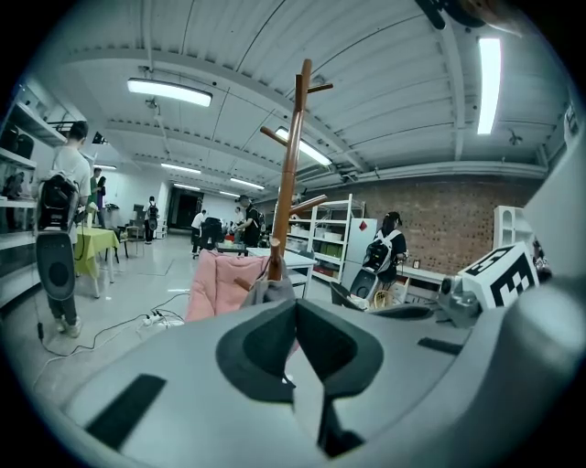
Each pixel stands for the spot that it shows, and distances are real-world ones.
The straight-line distance between the spot at pixel x=189, y=182 and the spot at pixel x=390, y=204 is 567 cm.
From the viewpoint of this photo, the spot at pixel x=189, y=182 is 381 cm away.
By my estimate, the spot at pixel x=200, y=184 is 396 cm from the camera.
